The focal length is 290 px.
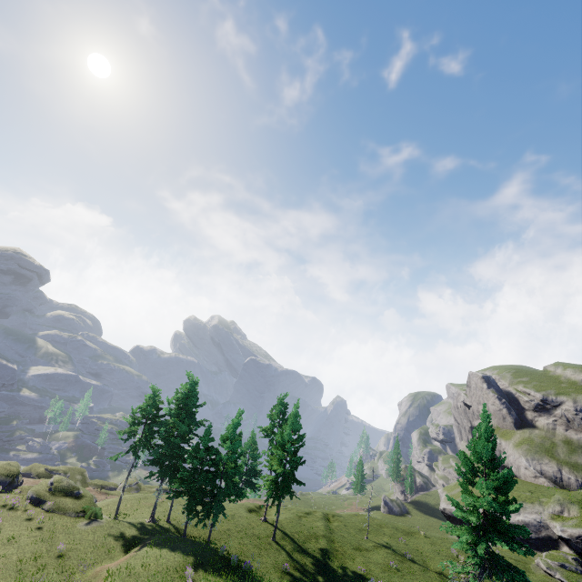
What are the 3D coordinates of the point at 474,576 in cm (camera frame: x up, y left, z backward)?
(-1818, -1165, -1850)

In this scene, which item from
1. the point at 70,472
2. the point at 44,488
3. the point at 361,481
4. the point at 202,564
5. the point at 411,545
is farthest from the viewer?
the point at 361,481

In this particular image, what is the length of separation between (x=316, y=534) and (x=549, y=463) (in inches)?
1860

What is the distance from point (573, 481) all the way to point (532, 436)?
30.3ft

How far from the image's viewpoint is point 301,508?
38938 mm

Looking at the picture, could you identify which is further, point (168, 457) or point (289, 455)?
point (289, 455)

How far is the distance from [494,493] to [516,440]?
51559 mm

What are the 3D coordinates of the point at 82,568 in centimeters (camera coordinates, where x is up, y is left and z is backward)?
(-1915, 1439, -2006)

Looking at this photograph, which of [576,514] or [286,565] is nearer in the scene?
[286,565]

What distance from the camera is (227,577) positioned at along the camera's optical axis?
19391 millimetres

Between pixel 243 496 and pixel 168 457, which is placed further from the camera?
pixel 168 457

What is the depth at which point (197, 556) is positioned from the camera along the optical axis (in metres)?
21.0

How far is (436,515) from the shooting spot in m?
65.8

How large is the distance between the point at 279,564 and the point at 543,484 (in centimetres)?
5029

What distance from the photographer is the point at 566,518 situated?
37.6m

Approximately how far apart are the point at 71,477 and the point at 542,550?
74.2 meters

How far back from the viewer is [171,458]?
28125mm

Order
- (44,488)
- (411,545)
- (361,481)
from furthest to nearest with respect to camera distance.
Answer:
1. (361,481)
2. (411,545)
3. (44,488)

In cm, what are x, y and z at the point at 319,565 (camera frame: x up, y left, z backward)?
(-2570, -269, -2728)

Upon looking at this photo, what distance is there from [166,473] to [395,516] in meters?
58.1

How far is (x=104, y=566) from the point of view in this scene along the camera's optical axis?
19.4 metres

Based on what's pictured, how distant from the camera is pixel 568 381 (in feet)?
206

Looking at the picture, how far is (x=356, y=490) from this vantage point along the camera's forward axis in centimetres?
7231
